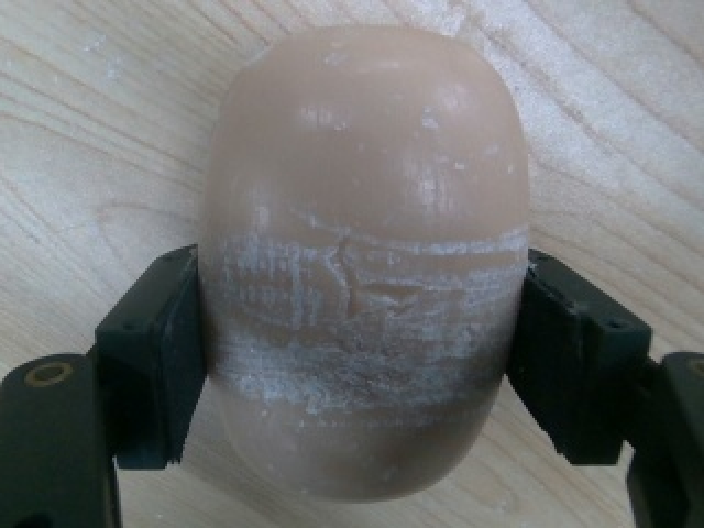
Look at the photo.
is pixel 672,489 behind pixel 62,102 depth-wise No
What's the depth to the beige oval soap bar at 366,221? 6.4 cm
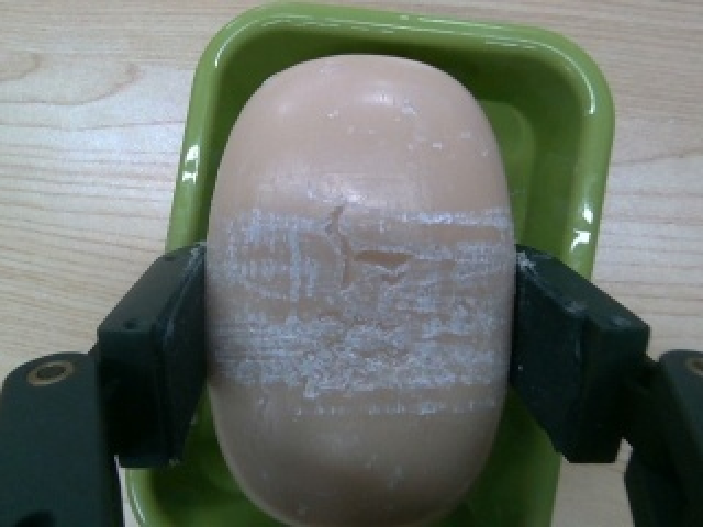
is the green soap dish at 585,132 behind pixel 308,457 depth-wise Yes
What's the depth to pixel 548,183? 11.1 cm
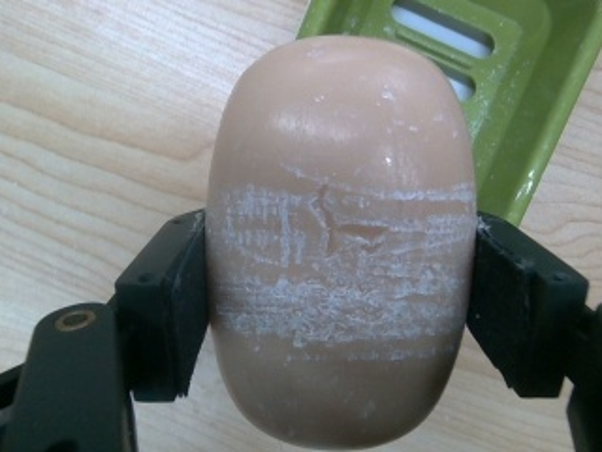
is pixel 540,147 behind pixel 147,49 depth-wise No
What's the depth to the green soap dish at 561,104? 13.0 cm
